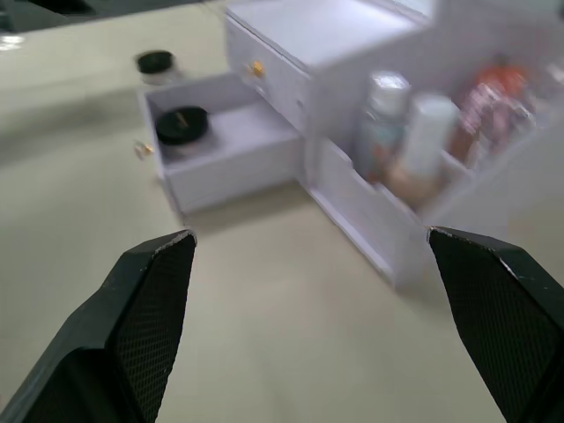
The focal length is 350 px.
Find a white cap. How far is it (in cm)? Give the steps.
Location: (434, 118)
Edge pixels: (419, 176), (439, 95)
Size in pixels = √((439 - 419)² + (176 - 95)²) = 83 px
Actual size ≈ 5.0 cm
Distance = focal length × actual size / size in pixels = 350 × 5.0 / 83 = 21.1 cm
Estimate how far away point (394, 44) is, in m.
0.258
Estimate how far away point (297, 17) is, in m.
0.299
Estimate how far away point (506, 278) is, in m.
0.069
